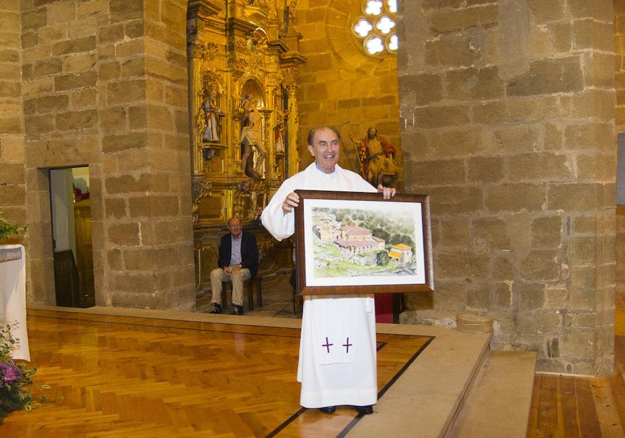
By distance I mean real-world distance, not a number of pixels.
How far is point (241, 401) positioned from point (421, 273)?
4.88 ft

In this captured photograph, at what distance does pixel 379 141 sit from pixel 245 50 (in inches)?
126

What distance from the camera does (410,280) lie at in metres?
3.83

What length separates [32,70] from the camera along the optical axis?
852 centimetres

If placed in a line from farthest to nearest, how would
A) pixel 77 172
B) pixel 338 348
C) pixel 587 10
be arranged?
pixel 77 172
pixel 587 10
pixel 338 348

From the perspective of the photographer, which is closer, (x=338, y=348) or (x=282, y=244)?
(x=338, y=348)

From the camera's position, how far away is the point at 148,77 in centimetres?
767

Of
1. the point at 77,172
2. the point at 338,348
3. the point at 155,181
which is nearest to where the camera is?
the point at 338,348

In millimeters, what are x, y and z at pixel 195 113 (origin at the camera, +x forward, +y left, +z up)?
(9356, 1754, 1578)

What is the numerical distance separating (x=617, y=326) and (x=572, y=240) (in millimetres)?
2730

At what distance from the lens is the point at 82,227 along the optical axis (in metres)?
9.96

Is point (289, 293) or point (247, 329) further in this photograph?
point (289, 293)

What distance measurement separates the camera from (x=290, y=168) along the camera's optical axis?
40.8ft

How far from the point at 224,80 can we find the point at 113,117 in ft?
9.38

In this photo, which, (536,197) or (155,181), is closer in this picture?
(536,197)

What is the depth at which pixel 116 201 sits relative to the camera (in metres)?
7.94

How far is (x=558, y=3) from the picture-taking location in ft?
19.2

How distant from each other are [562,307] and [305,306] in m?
3.14

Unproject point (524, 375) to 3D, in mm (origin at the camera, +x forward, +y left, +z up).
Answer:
(5285, -1773, -1310)

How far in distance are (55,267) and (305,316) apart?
264 inches

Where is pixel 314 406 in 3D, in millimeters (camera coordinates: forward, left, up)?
(3843, -12, -1157)

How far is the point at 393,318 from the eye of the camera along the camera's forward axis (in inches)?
277

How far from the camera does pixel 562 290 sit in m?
5.88
